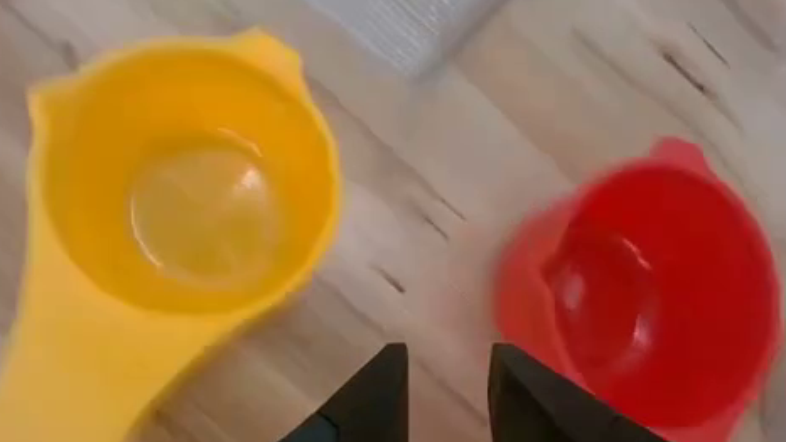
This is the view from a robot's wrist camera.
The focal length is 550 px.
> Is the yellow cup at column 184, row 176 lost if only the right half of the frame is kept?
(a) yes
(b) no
(a) yes
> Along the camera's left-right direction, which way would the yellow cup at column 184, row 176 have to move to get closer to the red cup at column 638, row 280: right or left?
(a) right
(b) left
(a) right
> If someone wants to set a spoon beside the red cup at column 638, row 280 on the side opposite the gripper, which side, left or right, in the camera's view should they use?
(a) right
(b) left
(a) right
